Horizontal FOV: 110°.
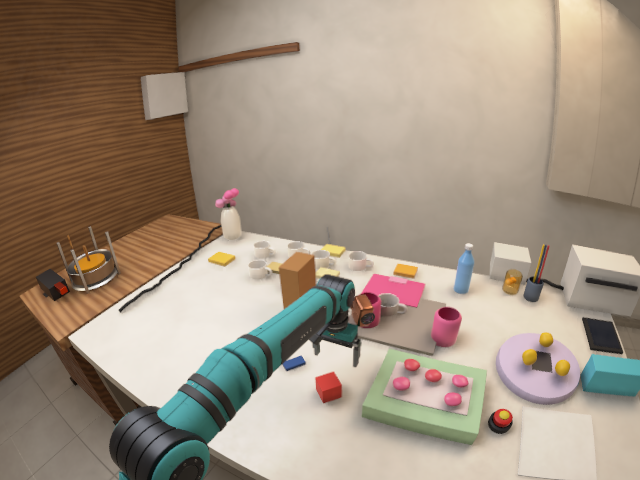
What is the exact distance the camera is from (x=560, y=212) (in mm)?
1860

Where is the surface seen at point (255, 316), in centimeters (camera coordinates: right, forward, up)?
(-25.3, 127.0, -30.1)

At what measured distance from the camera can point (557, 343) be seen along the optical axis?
3.100ft

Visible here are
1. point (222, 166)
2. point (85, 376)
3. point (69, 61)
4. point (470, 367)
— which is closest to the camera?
point (470, 367)

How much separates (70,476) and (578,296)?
261.9 cm

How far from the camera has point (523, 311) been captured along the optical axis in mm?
1176

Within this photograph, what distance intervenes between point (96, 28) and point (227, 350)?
284.4cm

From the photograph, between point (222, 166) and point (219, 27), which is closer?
point (219, 27)

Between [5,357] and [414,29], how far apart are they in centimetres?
375.1

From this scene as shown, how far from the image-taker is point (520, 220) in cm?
202.4

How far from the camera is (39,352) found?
74.24 inches

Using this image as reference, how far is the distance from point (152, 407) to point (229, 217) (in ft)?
4.969

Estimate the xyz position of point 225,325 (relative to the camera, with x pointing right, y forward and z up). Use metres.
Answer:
(-0.364, 1.221, -0.329)

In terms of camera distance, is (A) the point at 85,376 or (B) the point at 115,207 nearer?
(A) the point at 85,376

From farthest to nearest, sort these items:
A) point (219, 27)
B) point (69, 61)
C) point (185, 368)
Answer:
1. point (219, 27)
2. point (69, 61)
3. point (185, 368)

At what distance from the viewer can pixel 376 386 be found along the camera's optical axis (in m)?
0.863

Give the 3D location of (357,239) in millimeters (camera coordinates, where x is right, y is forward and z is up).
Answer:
(304, 2687, 4)

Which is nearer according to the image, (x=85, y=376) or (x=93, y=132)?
(x=85, y=376)

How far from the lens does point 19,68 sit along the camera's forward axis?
1417mm

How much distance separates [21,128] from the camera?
1.573m

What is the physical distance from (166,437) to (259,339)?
0.230 m

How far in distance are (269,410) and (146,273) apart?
1.105m

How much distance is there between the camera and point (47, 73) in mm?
1634
